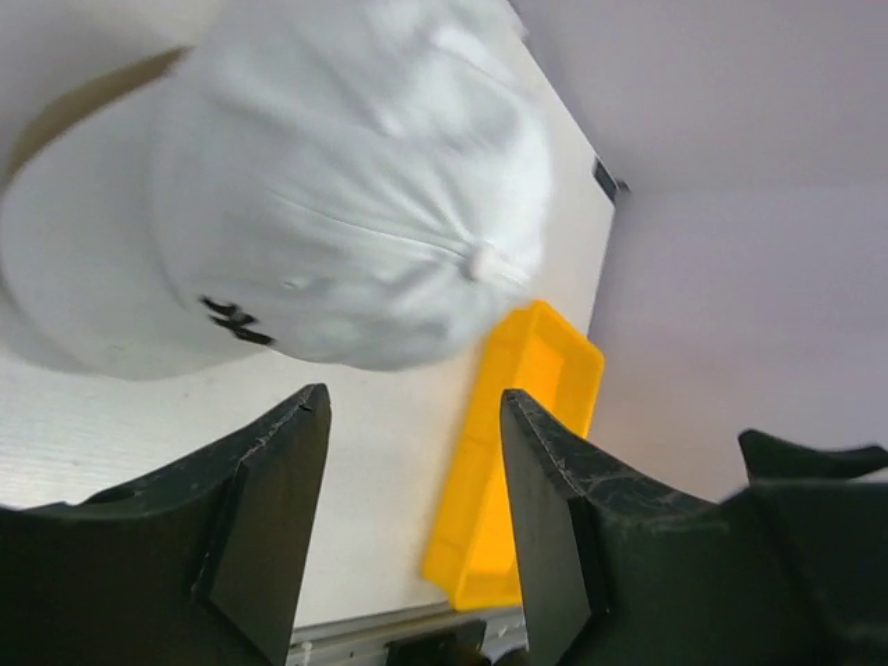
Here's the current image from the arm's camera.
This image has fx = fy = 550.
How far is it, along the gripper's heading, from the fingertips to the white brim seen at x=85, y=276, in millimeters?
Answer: 106
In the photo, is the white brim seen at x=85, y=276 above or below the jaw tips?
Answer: above
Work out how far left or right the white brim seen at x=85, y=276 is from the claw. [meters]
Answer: 0.165 left
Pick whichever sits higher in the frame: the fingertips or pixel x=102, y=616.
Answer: the fingertips
